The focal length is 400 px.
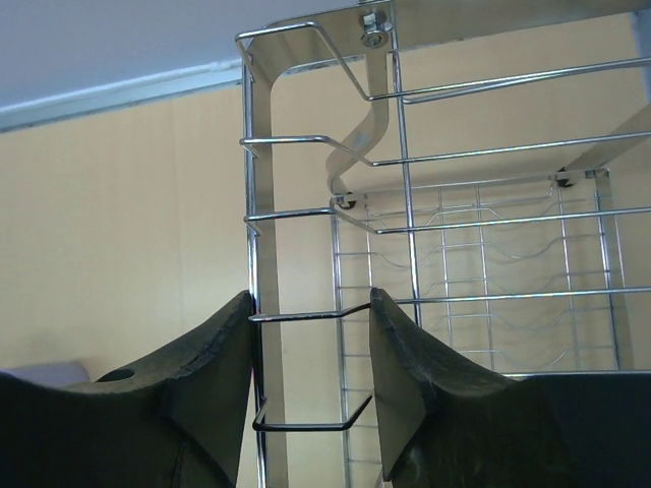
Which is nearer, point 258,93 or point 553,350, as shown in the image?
point 258,93

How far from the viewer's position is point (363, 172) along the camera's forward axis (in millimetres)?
516

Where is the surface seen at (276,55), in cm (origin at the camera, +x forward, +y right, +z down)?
(16.2, -2.1, -7.8)

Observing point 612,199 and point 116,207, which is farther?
point 116,207

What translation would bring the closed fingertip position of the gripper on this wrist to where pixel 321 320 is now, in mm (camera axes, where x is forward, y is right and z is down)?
(360, -2, 74)

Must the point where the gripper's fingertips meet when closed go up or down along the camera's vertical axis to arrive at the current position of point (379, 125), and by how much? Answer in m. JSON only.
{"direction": "up", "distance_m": 0.089}

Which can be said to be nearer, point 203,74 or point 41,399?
point 41,399

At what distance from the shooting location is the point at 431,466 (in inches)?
2.59

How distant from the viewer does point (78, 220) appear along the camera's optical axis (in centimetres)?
58.7

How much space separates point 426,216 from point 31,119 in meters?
0.617

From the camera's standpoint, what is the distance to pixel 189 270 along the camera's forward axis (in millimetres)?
547

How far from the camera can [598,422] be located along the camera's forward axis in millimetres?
31

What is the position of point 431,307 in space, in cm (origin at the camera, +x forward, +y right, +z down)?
(48.3, 12.6, 7.3)

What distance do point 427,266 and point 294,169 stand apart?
213 millimetres

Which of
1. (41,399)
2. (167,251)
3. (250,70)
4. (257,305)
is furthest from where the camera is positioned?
(167,251)

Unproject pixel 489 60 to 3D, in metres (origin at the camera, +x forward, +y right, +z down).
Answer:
(0.498, 0.203, -0.234)

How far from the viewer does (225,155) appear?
55.2cm

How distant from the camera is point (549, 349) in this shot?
0.456 m

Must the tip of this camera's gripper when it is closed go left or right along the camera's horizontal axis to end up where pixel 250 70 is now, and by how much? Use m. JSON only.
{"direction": "left", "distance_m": 0.025}

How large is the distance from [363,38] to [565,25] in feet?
1.524

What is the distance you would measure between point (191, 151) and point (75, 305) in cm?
27.9

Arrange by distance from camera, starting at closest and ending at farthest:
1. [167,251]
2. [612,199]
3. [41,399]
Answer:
1. [41,399]
2. [612,199]
3. [167,251]

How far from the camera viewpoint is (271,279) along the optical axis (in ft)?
0.504

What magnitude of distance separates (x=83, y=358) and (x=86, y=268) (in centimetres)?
12.7

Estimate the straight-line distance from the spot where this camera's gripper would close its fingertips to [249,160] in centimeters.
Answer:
5.9

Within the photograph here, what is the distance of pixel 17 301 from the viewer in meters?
0.594

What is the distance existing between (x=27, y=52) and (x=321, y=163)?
408mm
